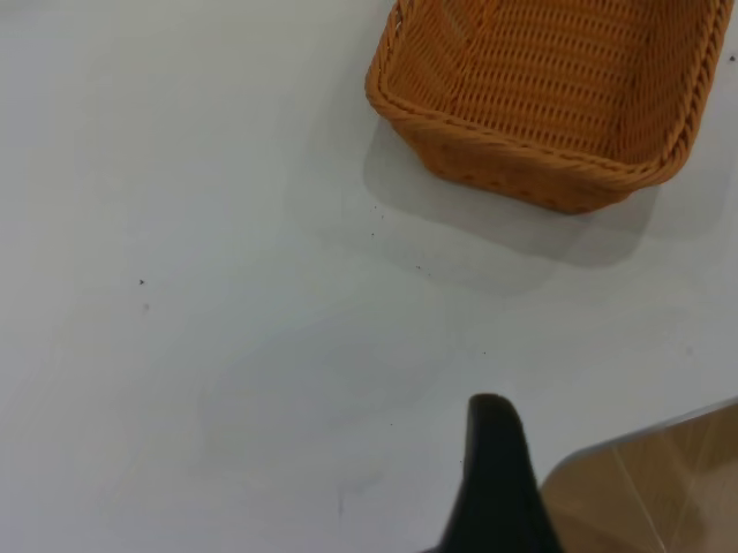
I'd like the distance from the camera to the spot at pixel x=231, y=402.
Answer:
roughly 45.2 centimeters
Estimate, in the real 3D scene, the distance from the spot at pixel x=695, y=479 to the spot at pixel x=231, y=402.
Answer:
roughly 109.1 centimeters
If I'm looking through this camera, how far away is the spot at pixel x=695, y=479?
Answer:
roughly 127.4 centimeters
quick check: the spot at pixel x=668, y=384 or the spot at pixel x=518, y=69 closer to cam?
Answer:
the spot at pixel x=668, y=384
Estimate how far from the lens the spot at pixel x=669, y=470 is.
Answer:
roughly 128.5 centimeters
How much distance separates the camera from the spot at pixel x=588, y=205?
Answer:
roughly 45.9 centimeters
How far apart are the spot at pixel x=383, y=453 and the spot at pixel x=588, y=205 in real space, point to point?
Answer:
roughly 20.6 centimeters
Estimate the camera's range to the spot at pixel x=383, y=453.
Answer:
roughly 43.0 centimeters
